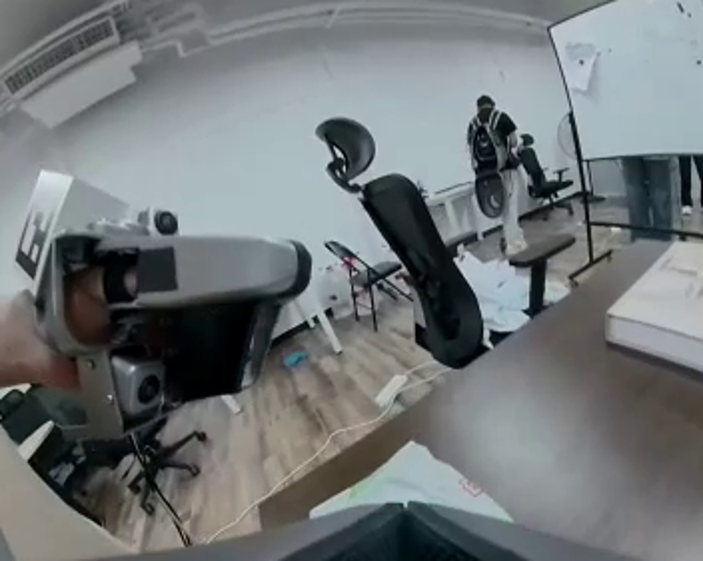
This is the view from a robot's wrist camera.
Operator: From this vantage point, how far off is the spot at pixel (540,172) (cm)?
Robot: about 359.9 cm
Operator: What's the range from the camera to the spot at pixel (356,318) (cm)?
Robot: about 285.8 cm
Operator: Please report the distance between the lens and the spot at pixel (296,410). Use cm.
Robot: about 180.7 cm
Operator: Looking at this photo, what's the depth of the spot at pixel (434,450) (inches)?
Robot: about 9.5 in
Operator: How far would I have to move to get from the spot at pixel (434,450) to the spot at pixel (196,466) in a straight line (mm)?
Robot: about 1994 mm
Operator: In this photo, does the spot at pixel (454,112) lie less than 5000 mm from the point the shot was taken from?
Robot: yes
